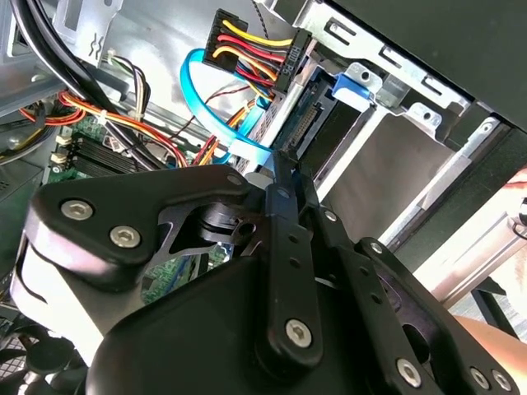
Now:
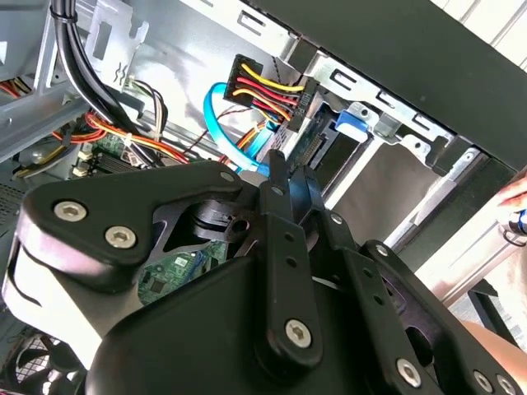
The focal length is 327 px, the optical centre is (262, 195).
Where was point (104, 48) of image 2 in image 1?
[77, 17]
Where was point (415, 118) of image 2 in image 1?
[425, 81]
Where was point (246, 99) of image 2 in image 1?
[228, 61]
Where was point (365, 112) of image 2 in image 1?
[366, 75]
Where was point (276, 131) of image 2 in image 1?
[267, 108]
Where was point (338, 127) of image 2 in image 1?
[335, 94]
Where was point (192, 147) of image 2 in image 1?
[179, 132]
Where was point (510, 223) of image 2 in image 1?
[521, 215]
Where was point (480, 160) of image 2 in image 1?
[500, 132]
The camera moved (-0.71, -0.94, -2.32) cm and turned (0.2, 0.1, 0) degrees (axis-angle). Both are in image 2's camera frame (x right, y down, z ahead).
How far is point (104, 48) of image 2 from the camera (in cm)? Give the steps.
Match in image 1: (77, 17)
Lens distortion: small
Without the rotation = (77, 17) rotated by (-0.2, -0.1, 0) degrees = (77, 18)
Shift in y = 18 - 48 = -30 px
Pixels from centre = 18 - 195 = -177 px
Depth = (focal length * move down - pixels from centre * move ahead) / shift = (327 * (-0.94) - (-177) * (-2.32)) / (-30) = (-307.38 - 410.64) / (-30) = -718.02 / (-30) = 23.9 cm
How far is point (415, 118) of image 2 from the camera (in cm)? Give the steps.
Match in image 1: (425, 81)
Lens distortion: small
Without the rotation = (425, 81) rotated by (-0.2, -0.1, 0) degrees = (424, 82)
Shift in y = 82 - 118 = -36 px
Pixels from centre = 82 - 195 = -113 px
Depth = (focal length * move down - pixels from centre * move ahead) / shift = (327 * (-0.94) - (-113) * (-2.32)) / (-36) = (-307.38 - 262.16) / (-36) = -569.54 / (-36) = 15.8 cm
